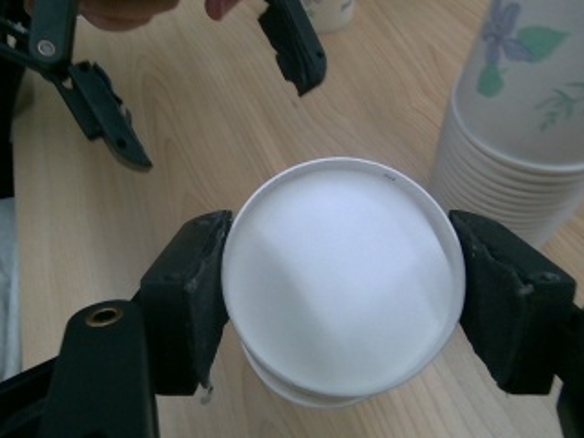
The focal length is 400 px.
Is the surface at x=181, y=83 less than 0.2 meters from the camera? no
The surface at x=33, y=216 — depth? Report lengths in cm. 29.9 centimeters
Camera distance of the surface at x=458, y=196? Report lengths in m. 0.184 meters
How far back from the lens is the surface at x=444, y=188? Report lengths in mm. 197 millimeters
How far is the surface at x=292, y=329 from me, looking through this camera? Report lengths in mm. 83 millimeters
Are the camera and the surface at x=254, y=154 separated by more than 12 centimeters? yes
